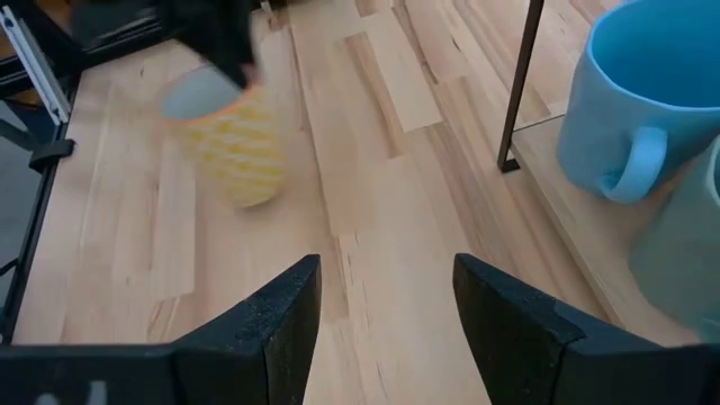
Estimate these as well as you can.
- side shift to align with the yellow-dotted mug seen at (221, 117): 0.116 m left
- left-right and up-down from the tool axis to the light blue ceramic mug seen at (641, 124): 0.130 m right, 0.031 m up
- the handle seen at (626, 189) lateral offset from jaws: 0.124 m right
- side offset from the fingertips to the teal mug seen at (673, 263): 0.147 m right
- remaining stroke from the fingertips to the handle seen at (626, 189): 0.076 m
- remaining stroke from the fingertips to the light blue ceramic mug seen at (641, 124): 0.086 m
